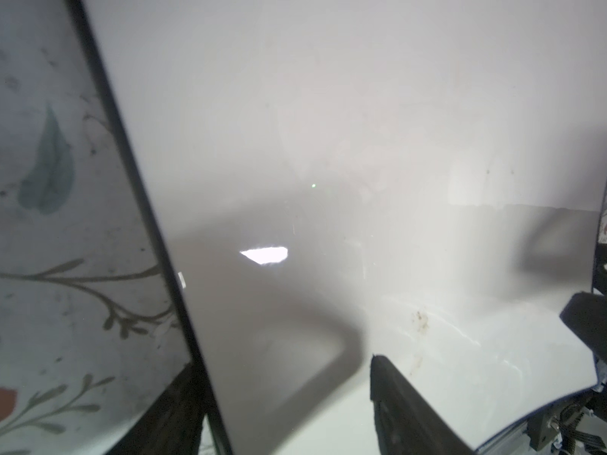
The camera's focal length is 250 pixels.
### Of the point at x=518, y=309 and the point at x=60, y=345, is the latter farther from the camera?
no

### what depth is the point at x=119, y=349 at
In mm, please.
about 83 millimetres

### How far into the scene is the point at x=419, y=167, counting from the camera in mm?
about 86 millimetres

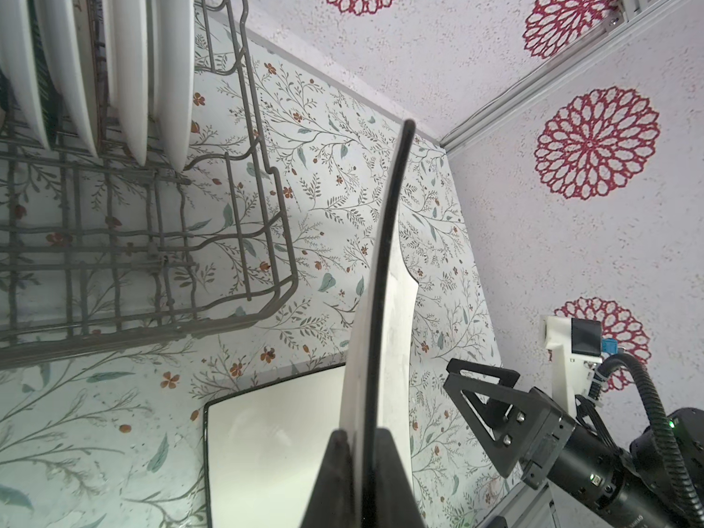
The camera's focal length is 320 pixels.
### Of the point at x=603, y=8 and the point at x=300, y=329, is the latter farther from the camera?
no

### what depth is the point at x=700, y=405 at
In mm, please.
about 497 millimetres

### How far into the scene is the point at x=210, y=373, counting from the camera in mm?
about 303 millimetres

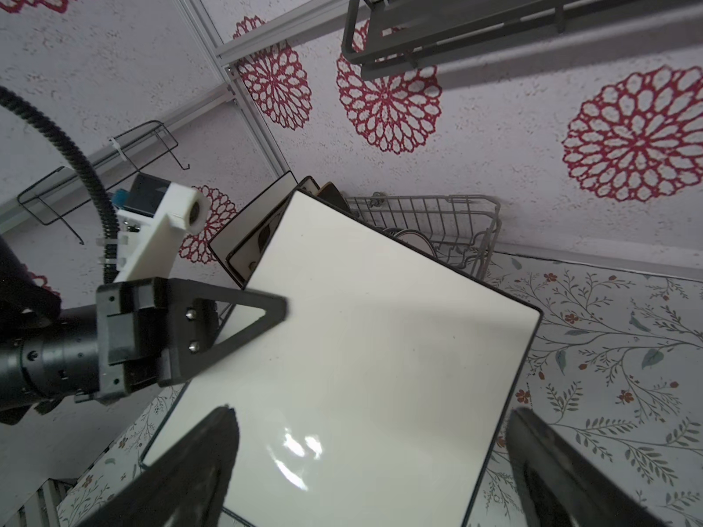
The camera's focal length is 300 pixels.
### Of the point at x=375, y=367 and the point at x=458, y=98, is the latter farther from the camera?
yes

### what depth is the point at x=701, y=194 at
In mm, please.
about 345 millimetres

### How far into the scene is the point at x=184, y=368, counting from the camera in mm?
about 206 millimetres

